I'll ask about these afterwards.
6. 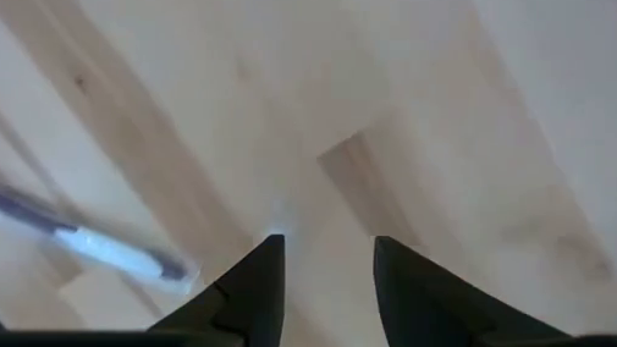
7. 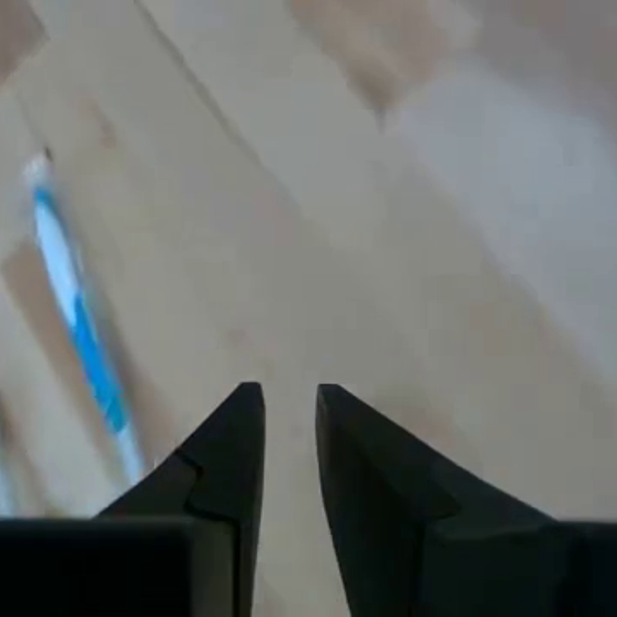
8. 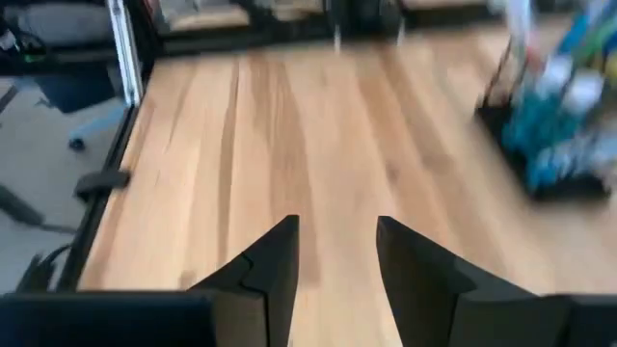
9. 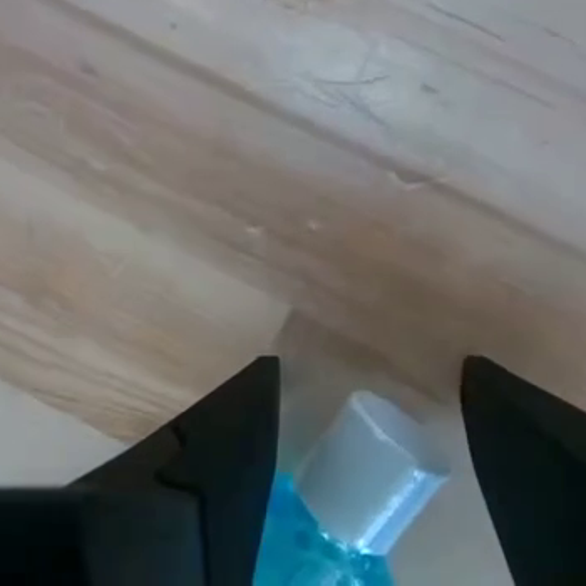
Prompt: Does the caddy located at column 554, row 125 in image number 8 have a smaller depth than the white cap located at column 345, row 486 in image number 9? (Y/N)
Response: N

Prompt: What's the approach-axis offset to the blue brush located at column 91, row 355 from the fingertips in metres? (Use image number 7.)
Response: 0.126 m

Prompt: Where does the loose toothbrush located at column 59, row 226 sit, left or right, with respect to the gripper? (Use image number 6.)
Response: left

